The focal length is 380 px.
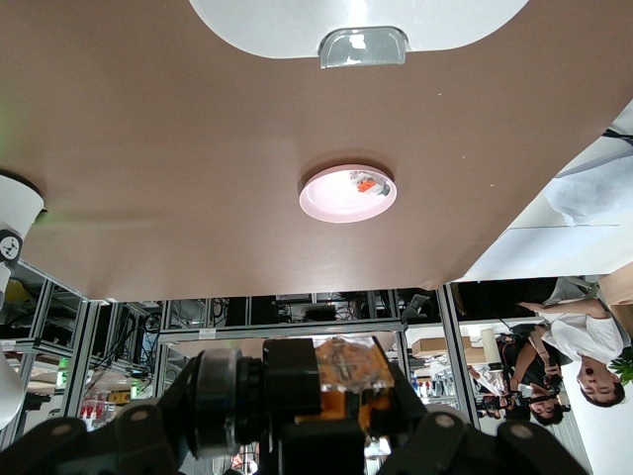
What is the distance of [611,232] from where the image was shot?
1.00m

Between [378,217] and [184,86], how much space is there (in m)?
0.48

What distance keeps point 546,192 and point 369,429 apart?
2.742ft

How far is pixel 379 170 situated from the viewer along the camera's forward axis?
665 mm

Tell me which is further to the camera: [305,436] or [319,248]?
[319,248]

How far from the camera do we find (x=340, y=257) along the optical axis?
103.0cm

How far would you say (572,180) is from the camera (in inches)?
29.68

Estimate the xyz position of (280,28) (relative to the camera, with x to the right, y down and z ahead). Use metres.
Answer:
(-0.027, -0.148, 0.263)

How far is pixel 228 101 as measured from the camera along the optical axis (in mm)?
518

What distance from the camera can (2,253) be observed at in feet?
2.03

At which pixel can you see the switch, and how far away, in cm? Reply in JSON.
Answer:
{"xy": [364, 47], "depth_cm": 27.6}

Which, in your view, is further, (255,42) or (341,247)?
(341,247)

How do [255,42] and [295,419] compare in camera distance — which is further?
[255,42]

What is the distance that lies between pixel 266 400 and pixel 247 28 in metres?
0.24

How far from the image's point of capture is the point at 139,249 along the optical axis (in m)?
0.93

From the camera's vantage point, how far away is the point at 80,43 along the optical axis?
42.8cm

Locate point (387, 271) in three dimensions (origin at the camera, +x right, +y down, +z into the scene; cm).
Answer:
(20.2, 8.9, 114.4)

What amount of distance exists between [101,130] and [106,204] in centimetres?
22.2
